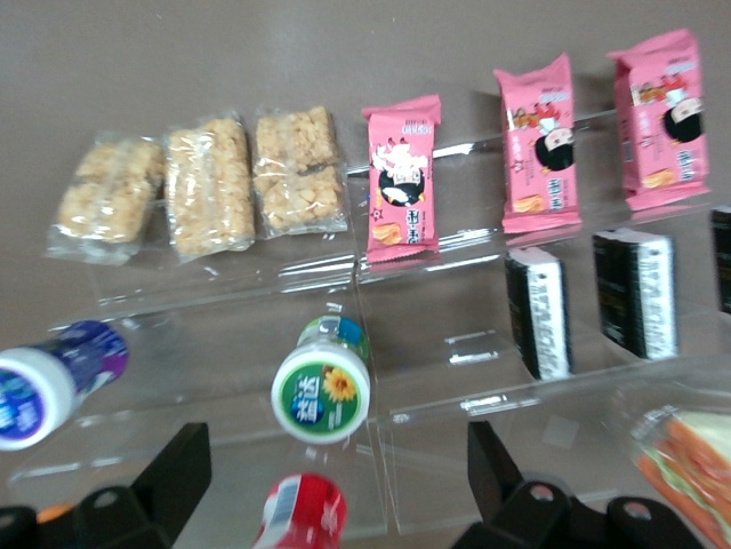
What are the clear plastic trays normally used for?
They hold items and keep them sorted into separate sections.
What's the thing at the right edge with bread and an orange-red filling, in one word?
Sandwich
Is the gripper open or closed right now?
It's open.
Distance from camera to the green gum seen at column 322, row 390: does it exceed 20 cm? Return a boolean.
True
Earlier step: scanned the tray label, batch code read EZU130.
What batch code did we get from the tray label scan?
The batch code was EZU130.
